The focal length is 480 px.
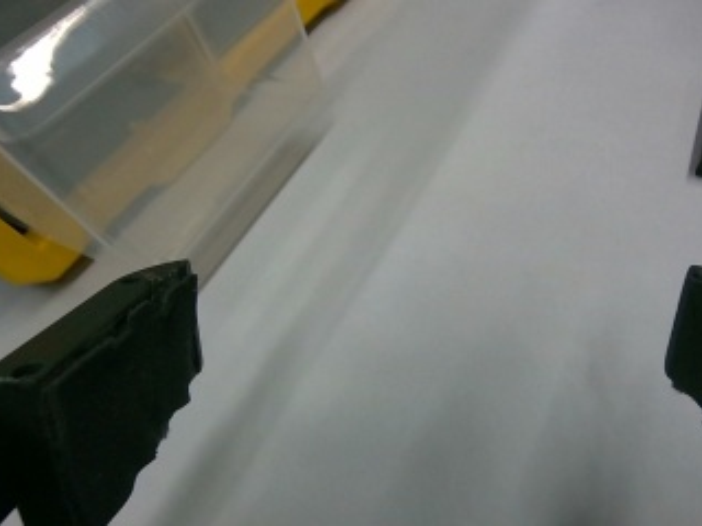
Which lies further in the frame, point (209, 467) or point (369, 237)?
point (369, 237)

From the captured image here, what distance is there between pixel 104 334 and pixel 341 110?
7.94 inches

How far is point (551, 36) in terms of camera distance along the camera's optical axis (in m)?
0.237

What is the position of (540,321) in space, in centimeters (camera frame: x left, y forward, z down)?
(-6.0, 14.7, 1.9)

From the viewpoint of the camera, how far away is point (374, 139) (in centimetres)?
22.5

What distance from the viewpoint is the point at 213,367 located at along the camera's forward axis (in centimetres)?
17.2

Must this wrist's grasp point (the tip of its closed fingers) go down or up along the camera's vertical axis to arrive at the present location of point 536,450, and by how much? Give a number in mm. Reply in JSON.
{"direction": "down", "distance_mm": 44}

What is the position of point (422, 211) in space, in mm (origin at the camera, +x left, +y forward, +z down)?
(-29, 189, -21)

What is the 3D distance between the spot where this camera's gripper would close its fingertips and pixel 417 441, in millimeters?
50

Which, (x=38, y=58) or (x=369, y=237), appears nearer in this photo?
(x=38, y=58)

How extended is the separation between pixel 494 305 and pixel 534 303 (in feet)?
0.042

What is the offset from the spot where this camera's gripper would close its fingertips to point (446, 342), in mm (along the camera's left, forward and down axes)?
(-12, 40, 18)

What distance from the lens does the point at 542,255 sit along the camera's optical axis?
0.529 ft

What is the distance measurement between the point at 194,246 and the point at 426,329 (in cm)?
10.4

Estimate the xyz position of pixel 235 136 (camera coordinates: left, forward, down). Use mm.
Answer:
(45, 193, -50)

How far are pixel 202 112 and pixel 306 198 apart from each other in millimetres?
56

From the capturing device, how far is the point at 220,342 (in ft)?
0.583

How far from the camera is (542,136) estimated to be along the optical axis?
0.195m

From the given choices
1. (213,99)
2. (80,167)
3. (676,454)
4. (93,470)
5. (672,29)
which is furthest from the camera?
(672,29)

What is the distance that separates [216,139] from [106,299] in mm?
122

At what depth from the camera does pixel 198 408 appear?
0.164 meters

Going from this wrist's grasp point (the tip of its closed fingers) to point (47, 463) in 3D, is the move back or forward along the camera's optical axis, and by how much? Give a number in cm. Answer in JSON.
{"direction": "back", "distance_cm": 5.3}

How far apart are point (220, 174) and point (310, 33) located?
163mm

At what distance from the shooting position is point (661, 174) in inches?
6.59

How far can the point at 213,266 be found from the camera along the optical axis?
203 mm

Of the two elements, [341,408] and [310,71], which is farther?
[310,71]

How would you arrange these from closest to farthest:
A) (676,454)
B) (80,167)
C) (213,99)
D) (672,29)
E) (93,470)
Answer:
(93,470)
(676,454)
(80,167)
(213,99)
(672,29)
